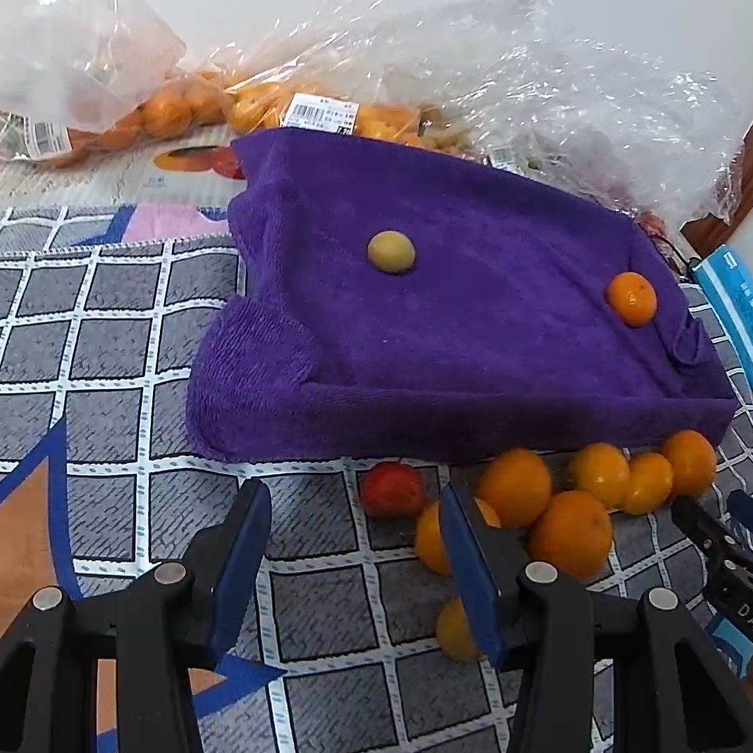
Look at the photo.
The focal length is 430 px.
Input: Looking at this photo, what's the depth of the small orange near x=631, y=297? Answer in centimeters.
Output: 26.1 cm
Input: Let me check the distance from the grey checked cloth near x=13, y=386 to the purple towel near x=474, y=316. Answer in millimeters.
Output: 240 mm
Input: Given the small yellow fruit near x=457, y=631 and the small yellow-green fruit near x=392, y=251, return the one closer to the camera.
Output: the small yellow fruit
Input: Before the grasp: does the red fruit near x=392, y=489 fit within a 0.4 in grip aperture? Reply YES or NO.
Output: NO
